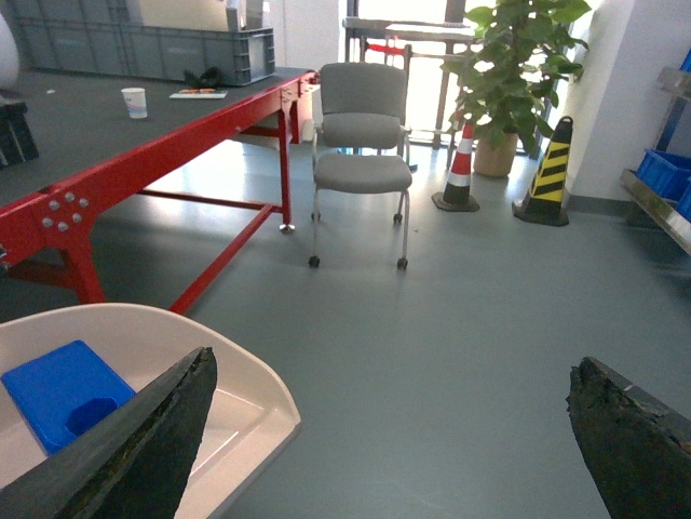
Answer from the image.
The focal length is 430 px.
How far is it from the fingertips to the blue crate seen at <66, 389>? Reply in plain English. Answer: It's 22.9 centimeters.
